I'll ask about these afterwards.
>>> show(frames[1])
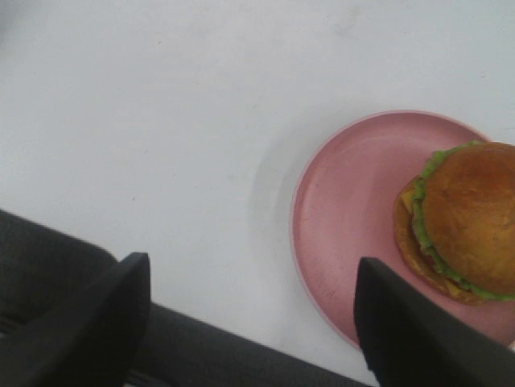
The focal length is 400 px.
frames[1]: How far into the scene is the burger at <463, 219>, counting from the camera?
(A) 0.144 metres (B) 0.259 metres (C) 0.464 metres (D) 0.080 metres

(B)

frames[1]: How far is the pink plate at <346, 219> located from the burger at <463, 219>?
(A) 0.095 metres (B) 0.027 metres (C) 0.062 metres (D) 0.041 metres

(A)

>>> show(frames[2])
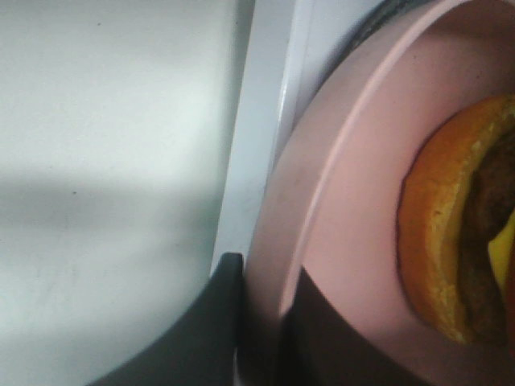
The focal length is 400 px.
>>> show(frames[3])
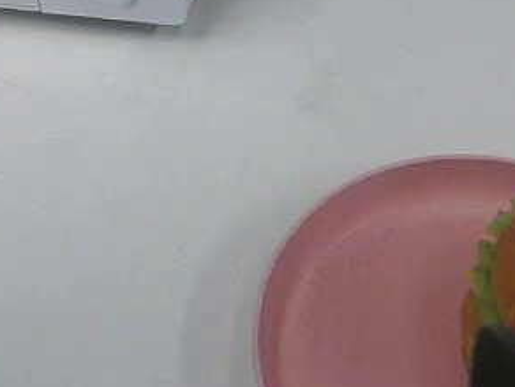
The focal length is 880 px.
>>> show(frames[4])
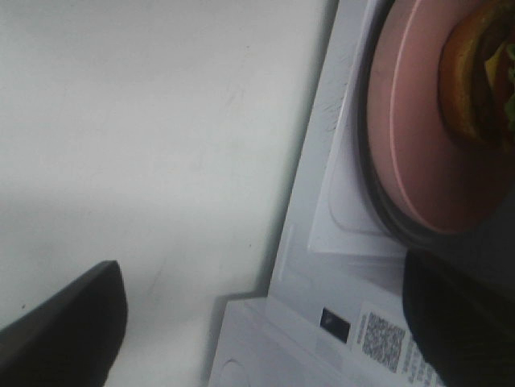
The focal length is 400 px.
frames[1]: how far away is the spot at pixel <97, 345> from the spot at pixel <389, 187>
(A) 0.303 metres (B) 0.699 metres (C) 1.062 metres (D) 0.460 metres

(A)

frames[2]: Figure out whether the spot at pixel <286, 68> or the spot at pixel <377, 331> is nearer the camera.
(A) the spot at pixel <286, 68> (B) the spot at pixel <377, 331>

(A)

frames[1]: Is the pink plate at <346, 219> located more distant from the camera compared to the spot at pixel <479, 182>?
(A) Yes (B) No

(A)

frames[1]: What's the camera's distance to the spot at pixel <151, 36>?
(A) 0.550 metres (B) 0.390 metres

(B)

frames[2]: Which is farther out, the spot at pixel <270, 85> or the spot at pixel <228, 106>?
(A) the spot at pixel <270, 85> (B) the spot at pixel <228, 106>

(B)

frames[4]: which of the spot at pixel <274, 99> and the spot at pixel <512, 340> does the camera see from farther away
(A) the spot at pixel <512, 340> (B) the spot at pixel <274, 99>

(B)

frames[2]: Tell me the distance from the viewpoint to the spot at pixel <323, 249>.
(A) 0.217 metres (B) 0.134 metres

(B)

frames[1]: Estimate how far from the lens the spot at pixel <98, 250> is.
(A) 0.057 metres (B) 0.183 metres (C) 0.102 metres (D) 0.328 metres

(D)

